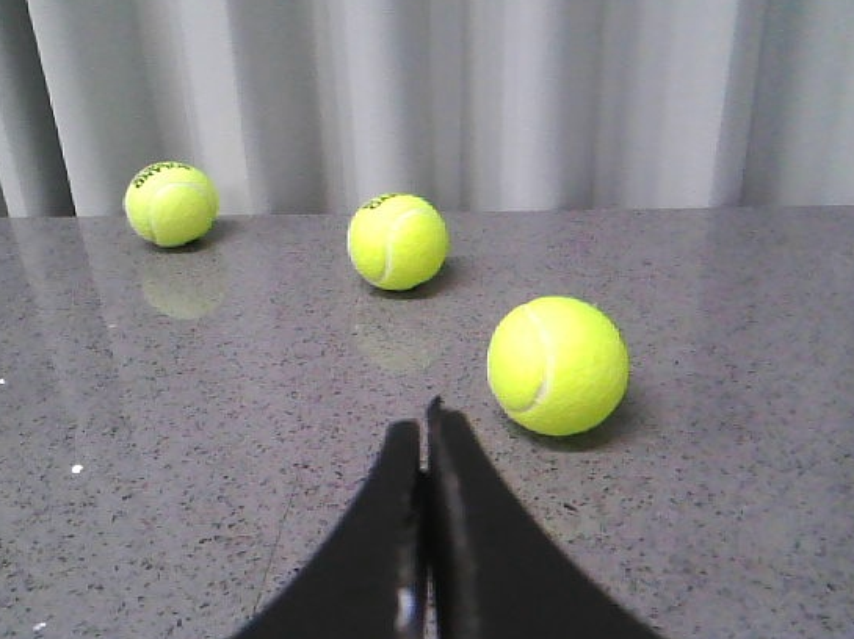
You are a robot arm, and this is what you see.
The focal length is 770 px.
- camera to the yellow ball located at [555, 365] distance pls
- About 13.8 inches
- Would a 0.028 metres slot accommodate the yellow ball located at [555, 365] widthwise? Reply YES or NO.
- NO
